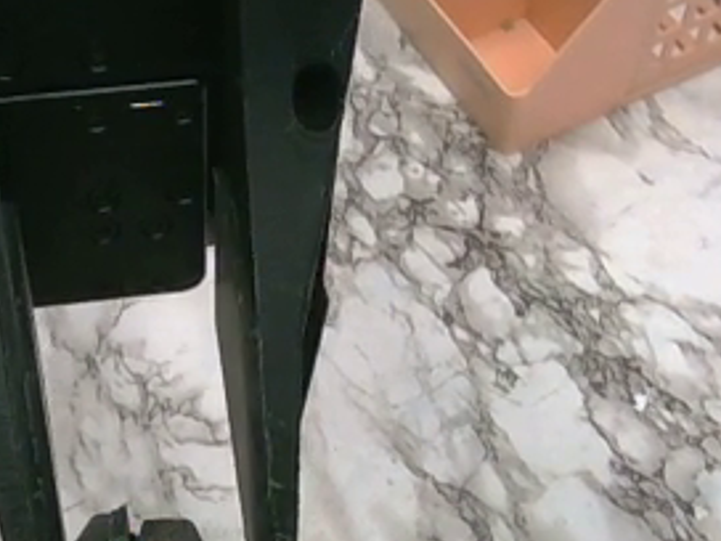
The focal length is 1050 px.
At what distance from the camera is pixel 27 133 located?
176 mm

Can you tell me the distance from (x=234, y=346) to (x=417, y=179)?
1.314 ft

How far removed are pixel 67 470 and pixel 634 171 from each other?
31.9 centimetres

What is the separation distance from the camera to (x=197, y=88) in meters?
0.180

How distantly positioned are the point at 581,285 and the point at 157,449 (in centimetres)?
21.6

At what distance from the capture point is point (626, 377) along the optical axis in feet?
1.612

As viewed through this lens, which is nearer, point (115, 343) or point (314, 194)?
point (314, 194)

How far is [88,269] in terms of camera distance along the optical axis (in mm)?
201

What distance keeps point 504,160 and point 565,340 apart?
11.2 cm

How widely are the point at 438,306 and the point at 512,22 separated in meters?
0.191

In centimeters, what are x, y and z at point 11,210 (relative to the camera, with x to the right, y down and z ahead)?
(-6.2, -1.1, 18.3)

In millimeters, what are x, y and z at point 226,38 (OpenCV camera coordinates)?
(-21, -35, 163)

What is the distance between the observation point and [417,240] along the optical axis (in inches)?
21.27

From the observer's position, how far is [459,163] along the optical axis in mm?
568

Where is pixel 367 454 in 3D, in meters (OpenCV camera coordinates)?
(0.002, 0.083, 0.470)

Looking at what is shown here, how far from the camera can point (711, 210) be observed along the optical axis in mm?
545

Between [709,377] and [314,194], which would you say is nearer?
[314,194]

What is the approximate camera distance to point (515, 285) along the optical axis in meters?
0.523

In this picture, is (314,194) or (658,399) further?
(658,399)

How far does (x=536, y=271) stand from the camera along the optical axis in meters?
0.527

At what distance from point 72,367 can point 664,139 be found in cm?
32.1
